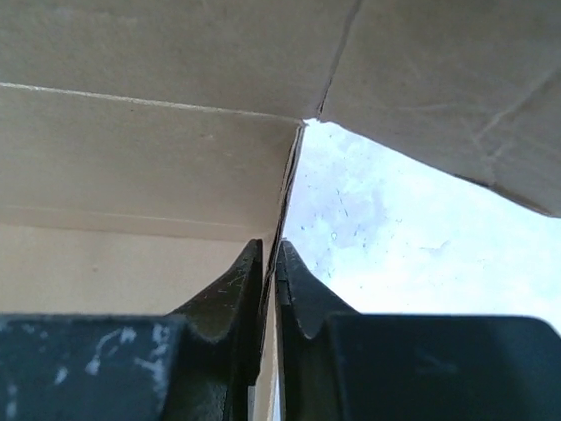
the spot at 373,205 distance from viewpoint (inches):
12.8
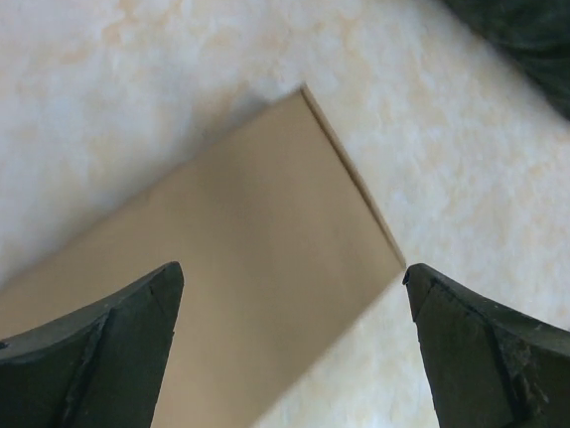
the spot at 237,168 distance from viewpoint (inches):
10.7
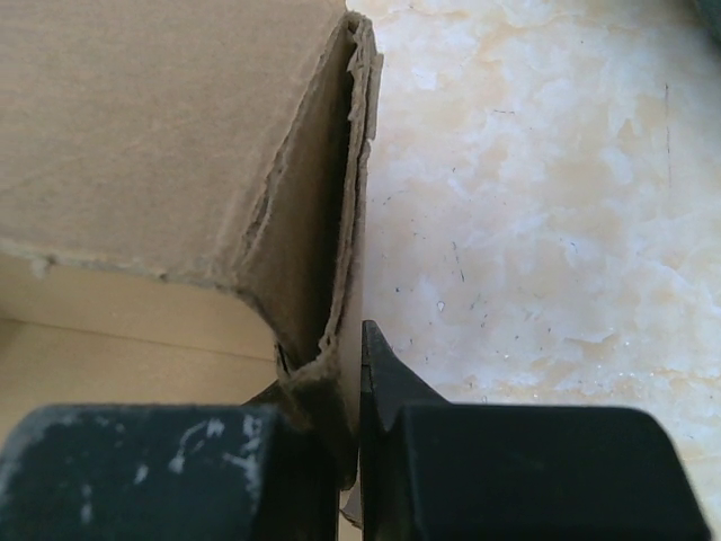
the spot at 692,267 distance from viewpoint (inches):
9.5
